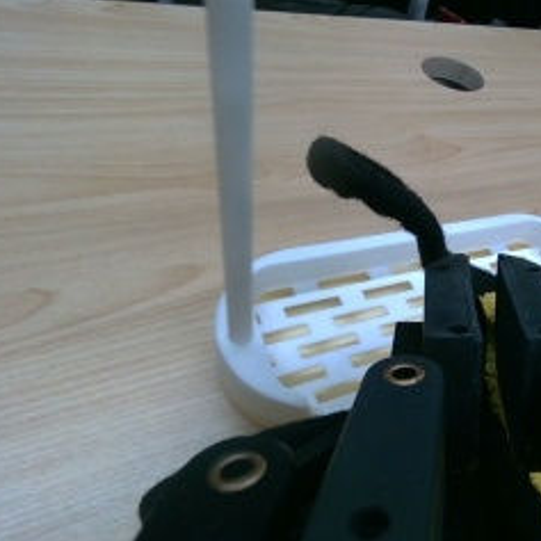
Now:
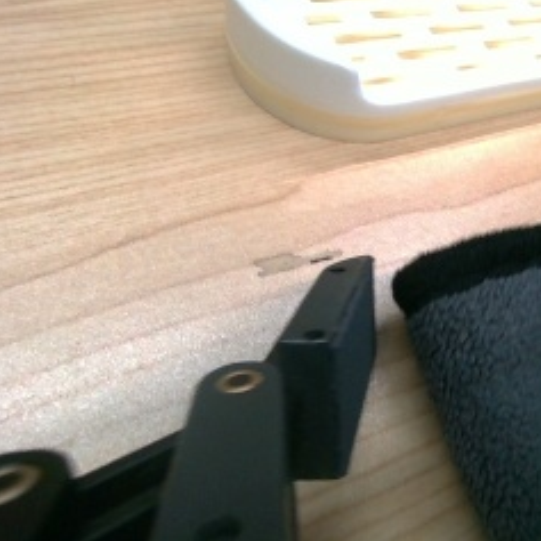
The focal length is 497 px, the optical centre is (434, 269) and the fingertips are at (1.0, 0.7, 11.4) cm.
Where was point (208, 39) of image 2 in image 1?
[205, 344]
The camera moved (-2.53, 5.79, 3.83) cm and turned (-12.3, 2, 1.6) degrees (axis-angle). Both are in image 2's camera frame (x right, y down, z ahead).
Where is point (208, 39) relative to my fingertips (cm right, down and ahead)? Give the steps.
Same point in image 1: (205, 344)
Lens distortion: small
With the camera's turn undone = (205, 344) rotated by (12.3, -2, -1.6) degrees = (187, 244)
Shift in y = 244 - 39 = 205 px
Pixels from centre = 244 - 269 = -25 px
Depth = (focal length * move down - pixels from centre * move ahead) / shift = (497 * 5.79 - (-25) * 3.83) / 205 = (2877.63 - (-95.75)) / 205 = 2973.38 / 205 = 14.5 cm
Right of the camera = (x - centre x) * depth / focal length = (208 - 434) * 14.5 / 497 = -6.6 cm
Down from the camera = (y - centre y) * depth / focal length = (39 - 269) * 14.5 / 497 = -6.7 cm
From the fingertips = (right, down, depth) - fingertips = (-6.6, -6.7, 14.5) - (1.0, 0.7, 11.4) = (-7.6, -7.4, 3.1) cm
Between the fingers? no
